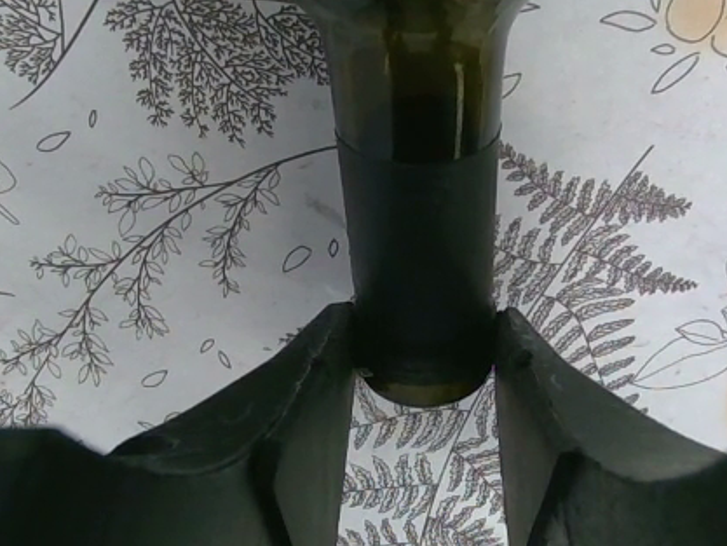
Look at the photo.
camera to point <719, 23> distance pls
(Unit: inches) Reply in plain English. It's about 4.9 inches away.
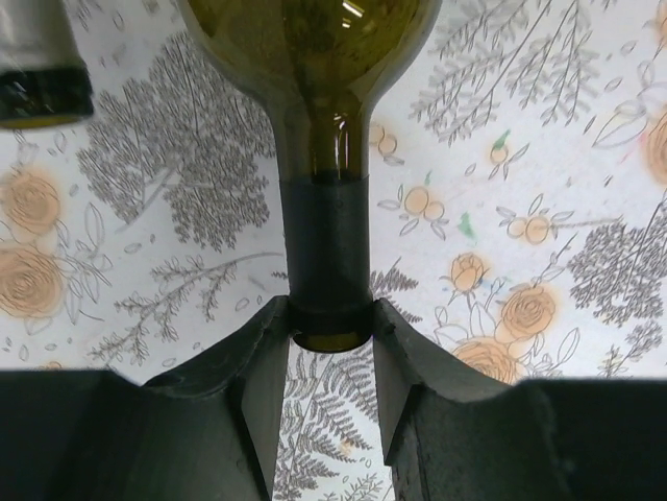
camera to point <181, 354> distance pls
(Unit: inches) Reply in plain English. It's about 8.3 inches away.
